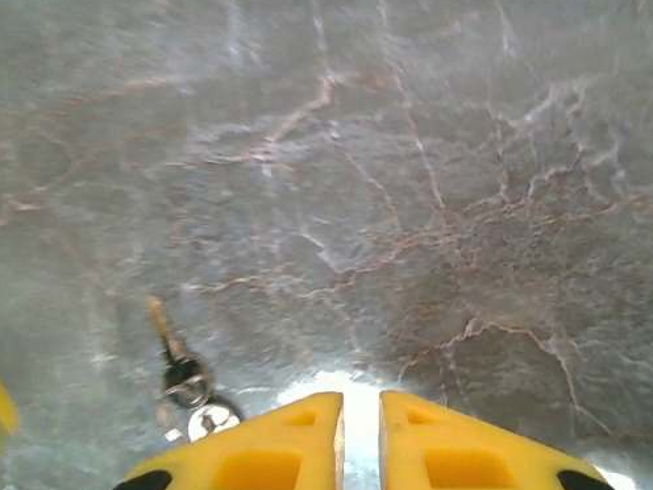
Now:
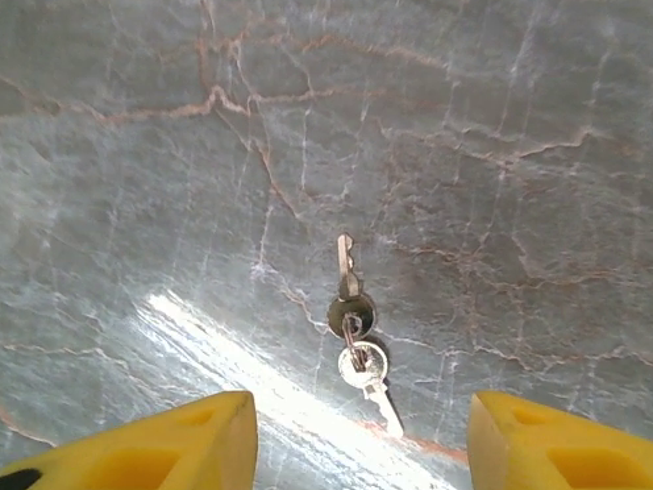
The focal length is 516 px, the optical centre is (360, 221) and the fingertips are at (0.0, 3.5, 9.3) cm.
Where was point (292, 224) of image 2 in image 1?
[108, 303]
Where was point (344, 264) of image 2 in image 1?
[163, 328]
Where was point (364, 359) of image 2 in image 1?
[213, 425]
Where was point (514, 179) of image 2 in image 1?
[280, 169]
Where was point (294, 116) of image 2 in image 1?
[72, 193]
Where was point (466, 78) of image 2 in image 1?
[195, 81]
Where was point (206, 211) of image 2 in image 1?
[39, 318]
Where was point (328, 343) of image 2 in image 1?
[180, 417]
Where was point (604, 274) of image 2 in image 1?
[417, 238]
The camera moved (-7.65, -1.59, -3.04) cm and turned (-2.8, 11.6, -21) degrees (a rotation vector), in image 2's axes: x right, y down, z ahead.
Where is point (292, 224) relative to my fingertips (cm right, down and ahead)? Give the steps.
Same point in image 1: (108, 303)
Lens distortion: small
Corrected for the turn = (108, 303) rotated by (2.8, -11.6, 21) degrees = (-45, 158)
Parallax in x = -45 - 292 = -337 px
Pixels from centre = -45 - 360 = -405 px
Depth = (focal length * move right - pixels from centre * move ahead) / parallax = (516 * (-7.65) - (-405) * (-3.04)) / (-337) = (-3947.4 - 1231.2) / (-337) = -5178.6 / (-337) = 15.4 cm
Right of the camera = (x - centre x) * depth / focal length = (292 - 360) * 15.4 / 516 = -2.0 cm
Down from the camera = (y - centre y) * depth / focal length = (224 - 221) * 15.4 / 516 = 0.1 cm
Offset = (right, down, depth) - fingertips = (-2.0, 0.1, 15.4) - (0.0, 3.5, 9.3) = (-2.0, -3.4, 6.1) cm
Would closing now pinch that exact spot? no
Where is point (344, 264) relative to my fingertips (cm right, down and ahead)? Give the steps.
Same point in image 1: (163, 328)
Lens distortion: small
Corrected for the turn = (163, 328) rotated by (2.8, -11.6, 21) degrees = (10, 207)
Parallax in x = 10 - 344 = -334 px
Pixels from centre = 10 - 360 = -350 px
Depth = (focal length * move right - pixels from centre * move ahead) / parallax = (516 * (-7.65) - (-350) * (-3.04)) / (-334) = (-3947.4 - 1064) / (-334) = -5011.4 / (-334) = 15.0 cm
Right of the camera = (x - centre x) * depth / focal length = (344 - 360) * 15.0 / 516 = -0.5 cm
Down from the camera = (y - centre y) * depth / focal length = (264 - 221) * 15.0 / 516 = 1.2 cm
Offset = (right, down, depth) - fingertips = (-0.5, 1.2, 15.0) - (0.0, 3.5, 9.3) = (-0.5, -2.3, 5.7) cm
Would closing now pinch that exact spot? no
